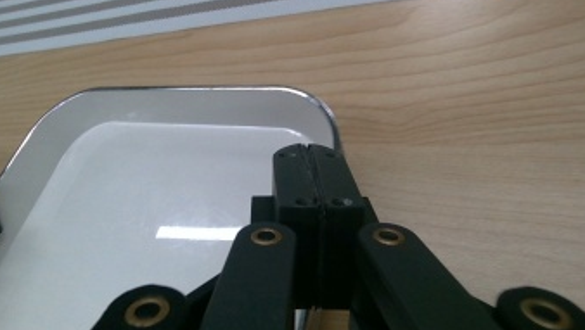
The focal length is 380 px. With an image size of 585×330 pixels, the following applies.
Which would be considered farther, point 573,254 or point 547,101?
point 547,101

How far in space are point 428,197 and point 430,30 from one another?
89 mm

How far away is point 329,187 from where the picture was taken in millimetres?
85

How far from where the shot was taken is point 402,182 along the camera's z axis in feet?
0.48

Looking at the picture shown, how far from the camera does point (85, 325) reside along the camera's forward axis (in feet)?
0.47

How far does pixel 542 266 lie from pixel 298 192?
0.291 ft

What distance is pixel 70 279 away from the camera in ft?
0.53

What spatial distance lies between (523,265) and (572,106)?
0.07 m

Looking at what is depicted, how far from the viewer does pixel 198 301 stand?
62mm

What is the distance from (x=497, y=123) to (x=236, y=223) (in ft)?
0.36

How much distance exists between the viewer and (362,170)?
15.4 cm

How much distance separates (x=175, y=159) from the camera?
18.0cm

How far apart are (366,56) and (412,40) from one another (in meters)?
0.02

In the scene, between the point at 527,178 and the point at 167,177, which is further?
the point at 167,177

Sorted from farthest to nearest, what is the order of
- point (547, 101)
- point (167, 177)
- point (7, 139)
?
point (7, 139)
point (167, 177)
point (547, 101)

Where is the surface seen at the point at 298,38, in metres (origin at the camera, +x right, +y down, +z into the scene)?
(0.003, -0.069, 0.204)

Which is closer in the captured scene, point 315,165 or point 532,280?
point 315,165

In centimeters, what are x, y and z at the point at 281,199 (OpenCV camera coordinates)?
(-0.2, 0.7, 8.0)

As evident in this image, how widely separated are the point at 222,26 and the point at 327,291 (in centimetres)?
19.3

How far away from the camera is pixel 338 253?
79 millimetres

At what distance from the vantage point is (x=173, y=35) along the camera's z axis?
237 mm

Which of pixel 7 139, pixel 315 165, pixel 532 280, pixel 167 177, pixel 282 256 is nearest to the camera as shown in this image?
pixel 282 256

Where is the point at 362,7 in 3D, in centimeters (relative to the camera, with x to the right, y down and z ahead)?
(3.8, -8.6, 20.3)
